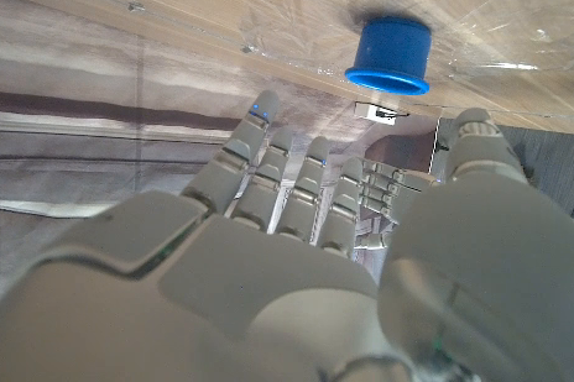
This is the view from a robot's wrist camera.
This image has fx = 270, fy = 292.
width across the blue bowl: 5.8 cm
estimated depth of the blue bowl: 23.2 cm
